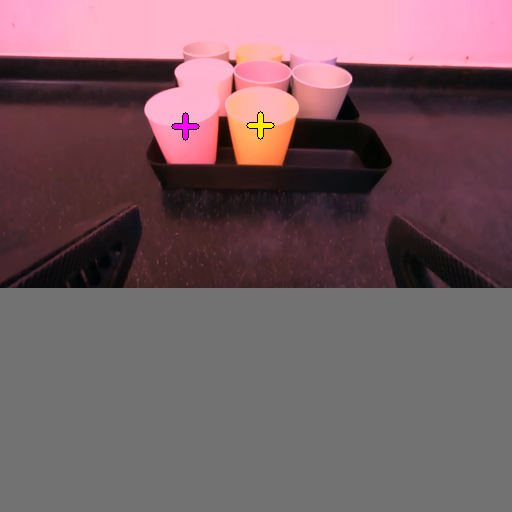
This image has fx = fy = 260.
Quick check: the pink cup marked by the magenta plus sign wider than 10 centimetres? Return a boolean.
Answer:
false
